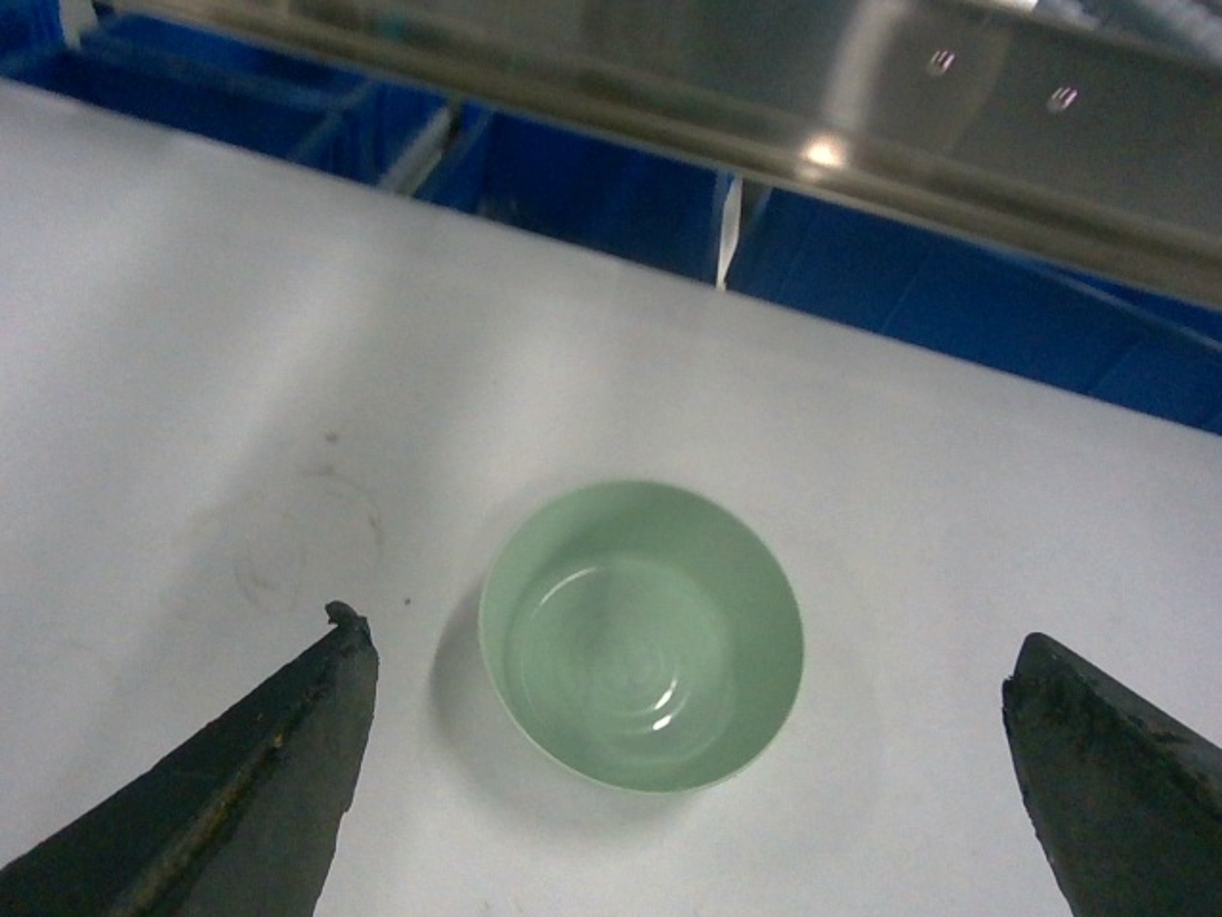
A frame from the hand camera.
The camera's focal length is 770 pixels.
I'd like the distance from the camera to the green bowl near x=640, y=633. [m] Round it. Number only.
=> 0.32
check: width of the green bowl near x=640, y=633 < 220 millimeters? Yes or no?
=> yes
